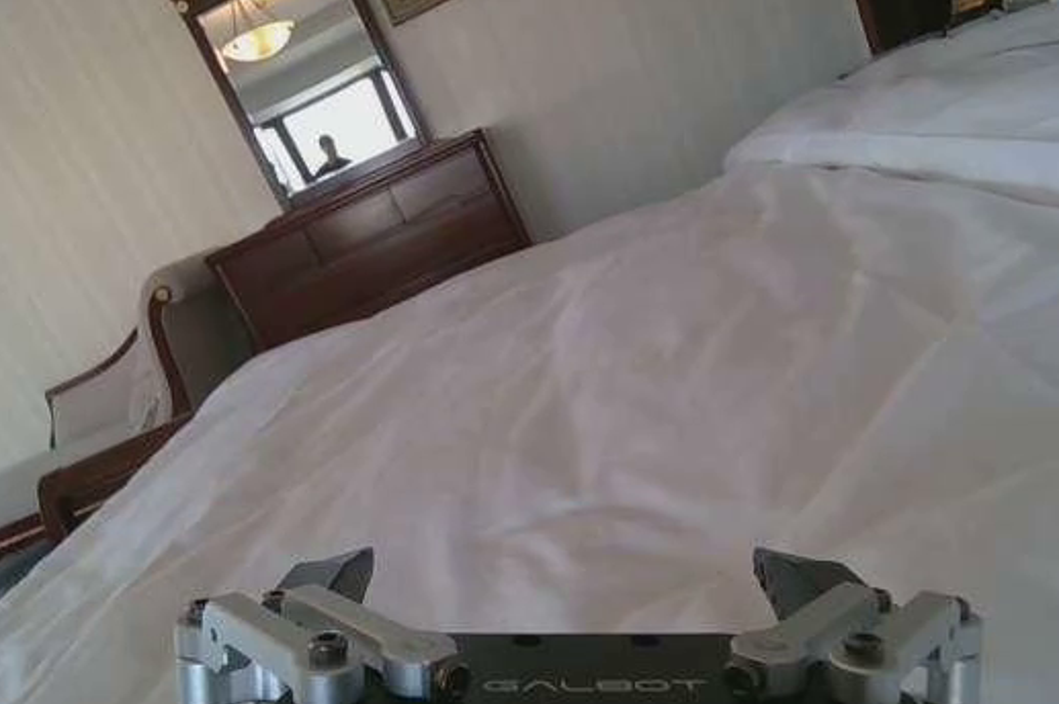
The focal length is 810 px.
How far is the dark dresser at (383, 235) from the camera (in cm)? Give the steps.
Physical size ≈ 112.1 cm
Endpoints: (234, 302), (502, 184)
Size in pixels = √((502 - 234)² + (302 - 184)²) = 293 px
Distance = focal length · physical size / size in pixels = 810 · 112.1 / 293 = 309.9 cm
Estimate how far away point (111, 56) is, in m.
3.257
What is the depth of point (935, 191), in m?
0.731
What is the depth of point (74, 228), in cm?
346.9
